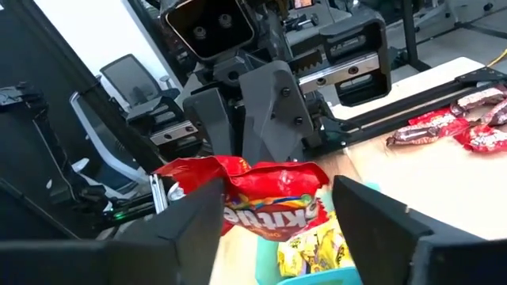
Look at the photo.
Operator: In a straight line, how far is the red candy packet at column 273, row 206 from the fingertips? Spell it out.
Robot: One centimetre
